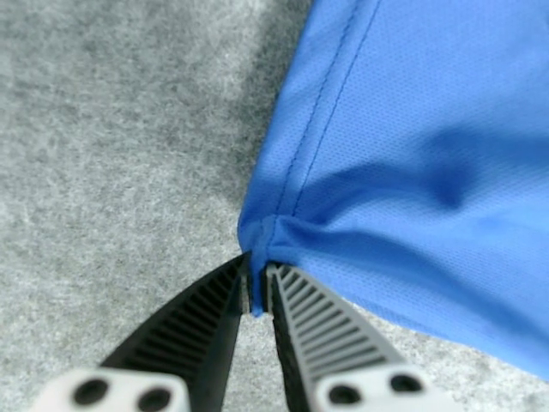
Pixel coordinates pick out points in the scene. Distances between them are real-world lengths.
> Please determine how far apart point (x=421, y=113) and point (x=473, y=224) are.
0.046 meters
> Can you tell how far point (x=438, y=313) is from the camera?
0.147 meters
> Can you tell how far point (x=540, y=35) is from the camera?
0.137 meters
> I'd like the distance from the camera to point (x=473, y=224).
0.147 meters
> In the actual world, point (x=540, y=35) is how far from point (x=93, y=166)?
0.177 meters
> Find the real distance, not the image one, between point (x=339, y=145) and point (x=145, y=207).
0.086 meters
